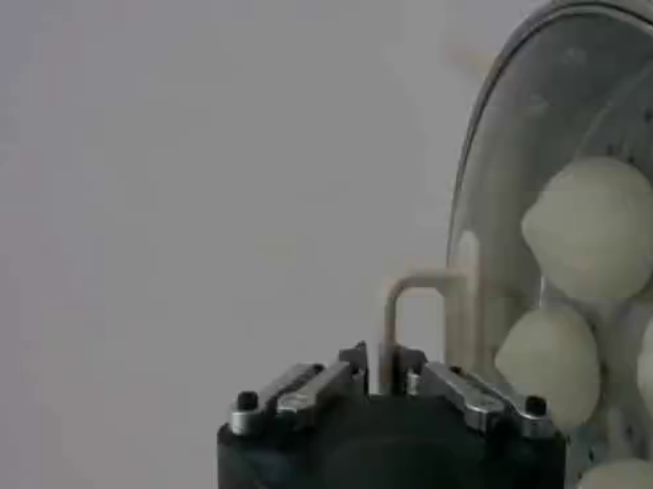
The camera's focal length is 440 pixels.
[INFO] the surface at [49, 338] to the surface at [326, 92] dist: 44 cm.
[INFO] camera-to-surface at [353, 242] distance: 52 cm.
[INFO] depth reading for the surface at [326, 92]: 55 cm.
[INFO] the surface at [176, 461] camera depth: 51 cm.
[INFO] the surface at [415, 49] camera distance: 55 cm.
